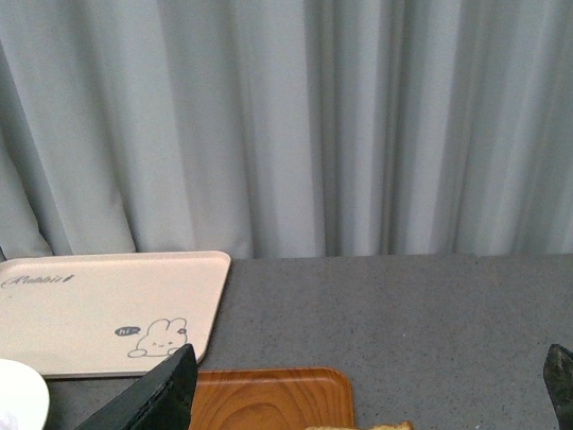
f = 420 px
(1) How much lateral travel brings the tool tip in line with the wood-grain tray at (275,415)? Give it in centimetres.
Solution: Left 6.2 cm.
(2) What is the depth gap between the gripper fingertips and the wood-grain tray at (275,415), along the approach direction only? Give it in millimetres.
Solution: 219 mm.
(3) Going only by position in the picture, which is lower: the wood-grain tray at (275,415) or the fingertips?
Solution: The wood-grain tray at (275,415).
